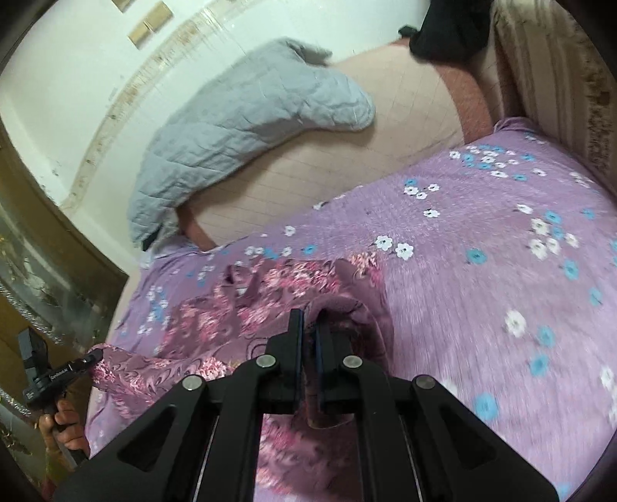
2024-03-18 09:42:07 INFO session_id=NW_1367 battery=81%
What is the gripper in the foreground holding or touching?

Floral patterned fabric

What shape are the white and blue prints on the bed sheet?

They are shaped like small flowers.

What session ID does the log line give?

The session ID is NW_1367.

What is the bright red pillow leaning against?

The pillow is grey, not bright red, and it is leaning against the padded headboard.

Which is closer to the camera if you compare the garment at 247,317 and the point at 377,388?

The point at 377,388.

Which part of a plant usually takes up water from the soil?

The roots

